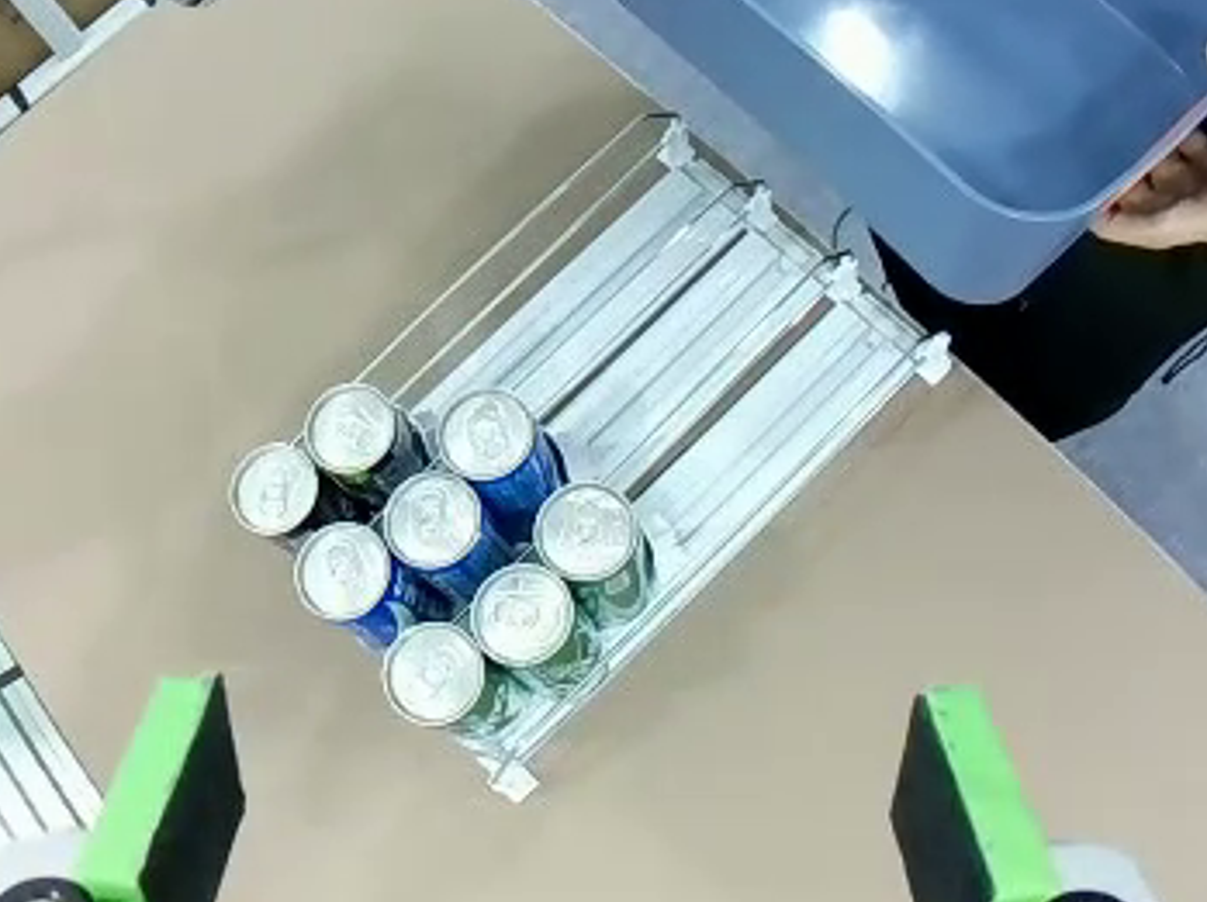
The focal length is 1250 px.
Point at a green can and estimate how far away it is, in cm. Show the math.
Position in the image: (593, 537)
Opposite edges: (564, 578), (637, 525)
Size in pixels = √((637 - 564)² + (578 - 525)²) = 90 px
Real size ≈ 4.5 cm
Distance = focal length · real size / size in pixels = 1250 · 4.5 / 90 = 62.5 cm
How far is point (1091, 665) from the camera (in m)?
0.675
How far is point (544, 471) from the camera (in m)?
0.671
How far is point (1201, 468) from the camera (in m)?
1.581
